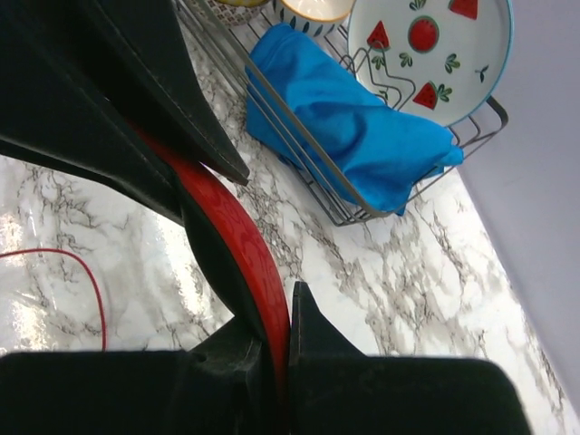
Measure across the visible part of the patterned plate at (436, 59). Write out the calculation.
Actual size ≈ 18.8 cm
Opposite edges: (353, 62), (505, 62)
Apparent size = 505 - 353 = 152 px
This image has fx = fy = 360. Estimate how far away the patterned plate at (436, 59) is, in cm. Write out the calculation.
Distance = focal length × actual size / apparent size = 360 × 18.8 / 152 = 44.5 cm
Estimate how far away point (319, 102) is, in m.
0.351
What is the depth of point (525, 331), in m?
0.464
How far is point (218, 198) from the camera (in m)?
0.096
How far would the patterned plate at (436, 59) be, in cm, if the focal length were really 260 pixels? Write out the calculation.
Distance = focal length × actual size / apparent size = 260 × 18.8 / 152 = 32.2 cm
